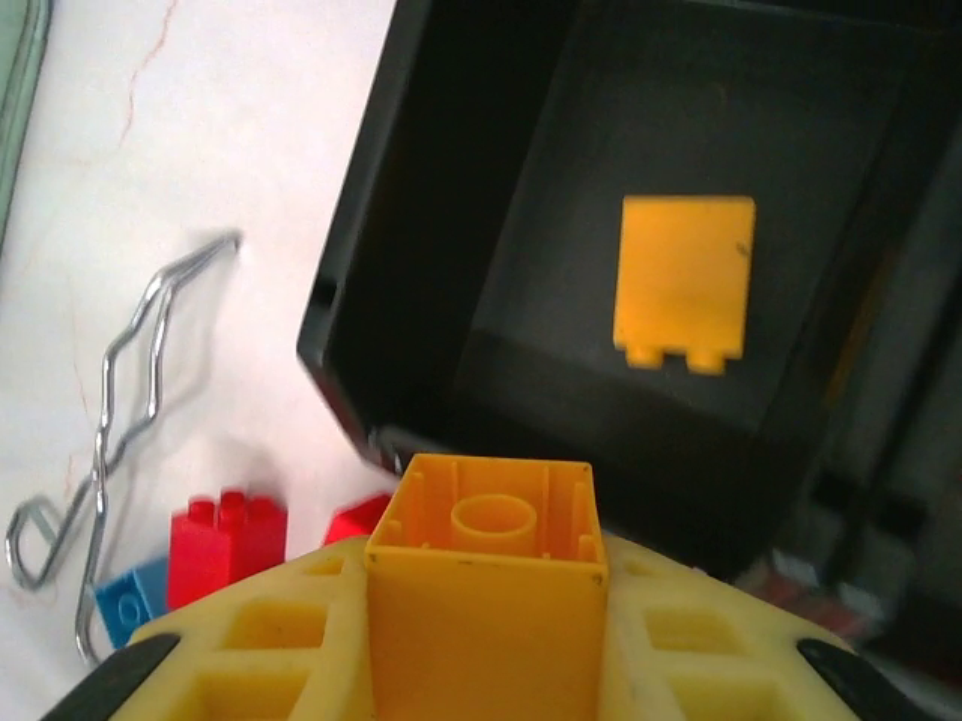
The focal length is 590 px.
**Can the hand, opened 1 cm, get around the yellow-orange lego at pixel (686, 247)?
1) No 2) Yes**
1

**Which is the more distant of the red lego at pixel (229, 541) and the yellow-orange lego at pixel (686, 247)?
1) the yellow-orange lego 2) the red lego**
2

**Measure the blue lego at pixel (131, 600) to the yellow-orange lego at pixel (686, 247), straight line.
1) 16.1 cm 2) 9.9 cm 3) 26.2 cm 4) 6.1 cm**
3

